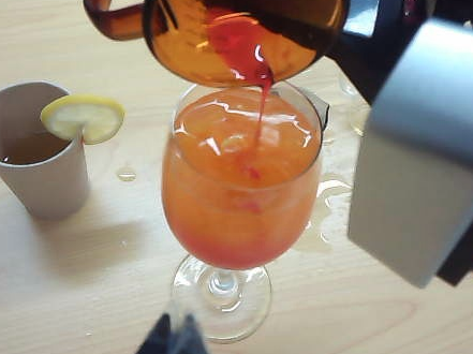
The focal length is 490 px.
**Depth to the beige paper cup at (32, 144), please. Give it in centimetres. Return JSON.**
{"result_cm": 38.6}

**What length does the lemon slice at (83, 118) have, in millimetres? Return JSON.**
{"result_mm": 52}

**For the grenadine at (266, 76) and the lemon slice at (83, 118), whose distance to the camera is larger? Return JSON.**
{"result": "lemon slice"}

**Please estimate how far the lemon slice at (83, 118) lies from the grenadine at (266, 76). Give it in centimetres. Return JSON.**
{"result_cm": 19.5}

